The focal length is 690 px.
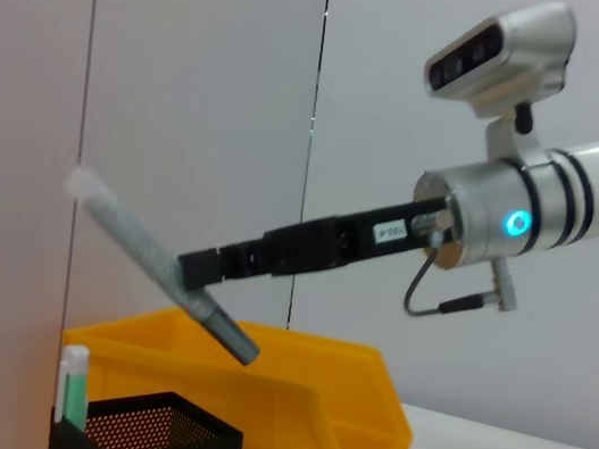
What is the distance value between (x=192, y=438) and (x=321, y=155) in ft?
1.777

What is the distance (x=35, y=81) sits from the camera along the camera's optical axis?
465 millimetres

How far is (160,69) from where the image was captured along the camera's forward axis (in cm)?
58.3

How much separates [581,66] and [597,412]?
38.5 centimetres

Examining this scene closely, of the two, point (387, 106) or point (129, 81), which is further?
point (387, 106)

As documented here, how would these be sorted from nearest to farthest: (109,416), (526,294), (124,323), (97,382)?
(109,416)
(97,382)
(124,323)
(526,294)

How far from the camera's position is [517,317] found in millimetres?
805

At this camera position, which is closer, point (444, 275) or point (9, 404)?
point (9, 404)

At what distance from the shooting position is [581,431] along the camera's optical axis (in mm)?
787

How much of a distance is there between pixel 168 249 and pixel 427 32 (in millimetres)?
418

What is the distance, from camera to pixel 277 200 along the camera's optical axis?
0.816 metres

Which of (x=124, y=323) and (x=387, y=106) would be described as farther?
(x=387, y=106)

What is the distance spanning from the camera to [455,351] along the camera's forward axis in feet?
2.713

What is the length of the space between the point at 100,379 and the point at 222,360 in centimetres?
12.5

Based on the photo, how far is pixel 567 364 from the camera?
0.790 metres

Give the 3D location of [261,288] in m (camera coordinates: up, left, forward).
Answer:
(-0.075, 0.044, 0.811)

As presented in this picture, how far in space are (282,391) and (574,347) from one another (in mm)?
499

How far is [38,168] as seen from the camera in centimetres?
47.7

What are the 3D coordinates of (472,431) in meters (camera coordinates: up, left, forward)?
(-0.219, -0.182, 0.736)

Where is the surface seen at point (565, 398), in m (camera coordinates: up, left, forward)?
(-0.197, -0.300, 0.791)

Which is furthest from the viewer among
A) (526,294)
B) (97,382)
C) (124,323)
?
(526,294)

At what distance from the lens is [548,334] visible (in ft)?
2.611

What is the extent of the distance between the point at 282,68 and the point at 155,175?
251mm
